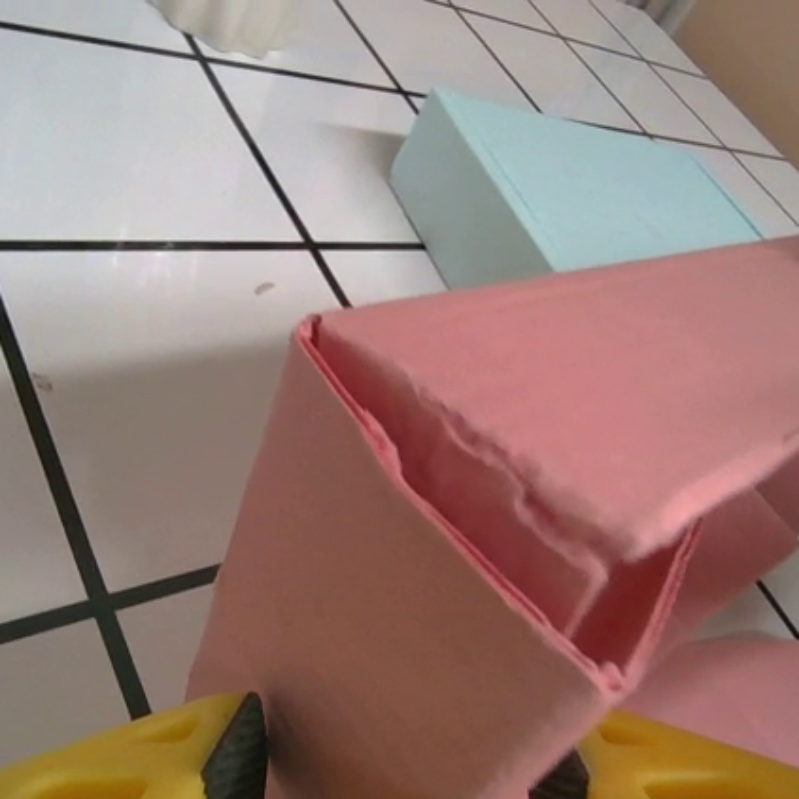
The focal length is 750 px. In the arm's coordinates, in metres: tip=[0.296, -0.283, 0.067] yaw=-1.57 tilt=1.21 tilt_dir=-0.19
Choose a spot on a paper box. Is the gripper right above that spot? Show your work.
Paper box: pixel (408, 624)
Spot straight below the gripper: (396, 729)
Gap right in the image ≈ -0.014 m
Gap up in the image ≈ -0.003 m
Image right, in the arm's axes = (cos(yaw), sin(yaw)) = (cos(-1.57), sin(-1.57)) = (0.001, -1.000)
Image up, in the arm's axes = (-sin(yaw), cos(yaw)) = (1.000, 0.001)
Move = gap right × image right + gap up × image up = -0.014 × (0.001, -1.000) + (-0.003) × (1.000, 0.001) = (-0.003, 0.014) m
Target = tip + move = (0.296, -0.283) + (-0.003, 0.014) = (0.293, -0.269) m
Distance to move = √((-0.003)² + 0.014²) = 0.014 m
Lined up (within 0.02 m)? 0.014 < 0.02, so yes
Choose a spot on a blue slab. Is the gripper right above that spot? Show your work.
Blue slab: pixel (580, 191)
Spot straight below the gripper: (396, 729)
Gap right in the image ≈ 0.078 m
Gap up in the image ≈ 0.205 m
Image right, in the arm's axes = (cos(yaw), sin(yaw)) = (cos(-1.57), sin(-1.57)) = (0.001, -1.000)
Image up, in the arm's axes = (-sin(yaw), cos(yaw)) = (1.000, 0.001)
Move = gap right × image right + gap up × image up = 0.078 × (0.001, -1.000) + 0.205 × (1.000, 0.001) = (0.205, -0.078) m
Target = tip + move = (0.296, -0.283) + (0.205, -0.078) = (0.501, -0.361) m
Distance to move = √(0.205² + (-0.078)²) = 0.219 m
Lined up (within 0.02 m)? 0.219 ≥ 0.02, so no
